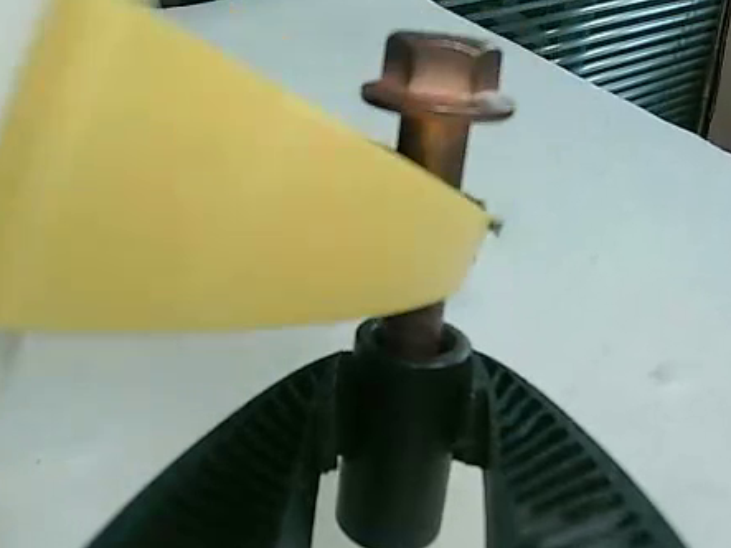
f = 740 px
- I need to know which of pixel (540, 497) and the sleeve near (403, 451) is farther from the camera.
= sleeve near (403, 451)
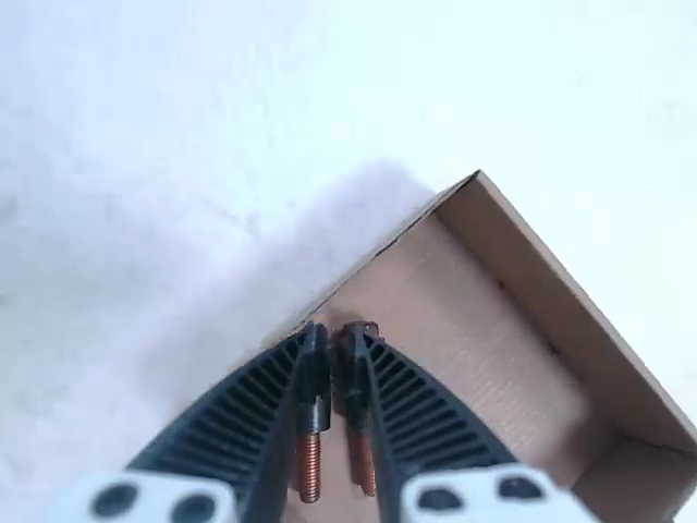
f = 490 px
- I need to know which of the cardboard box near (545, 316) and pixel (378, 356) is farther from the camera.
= cardboard box near (545, 316)
